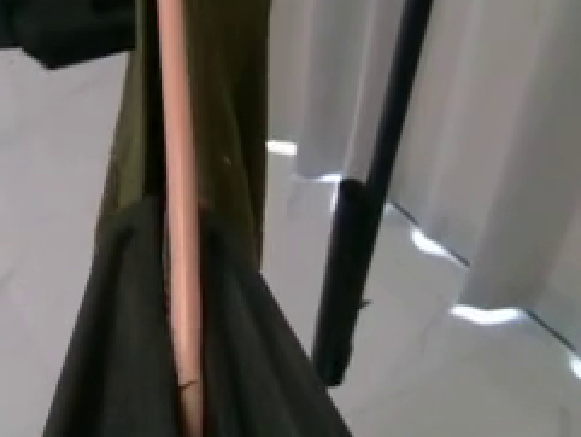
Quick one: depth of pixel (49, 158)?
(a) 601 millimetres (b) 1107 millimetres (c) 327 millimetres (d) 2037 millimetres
d
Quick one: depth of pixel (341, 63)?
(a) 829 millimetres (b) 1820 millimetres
b
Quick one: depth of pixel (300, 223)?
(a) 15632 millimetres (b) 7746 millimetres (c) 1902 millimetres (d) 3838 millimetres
c
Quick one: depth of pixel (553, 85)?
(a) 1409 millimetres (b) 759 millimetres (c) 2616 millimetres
a
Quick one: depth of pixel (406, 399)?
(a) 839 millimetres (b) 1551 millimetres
b
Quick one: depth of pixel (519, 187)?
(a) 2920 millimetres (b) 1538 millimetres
b
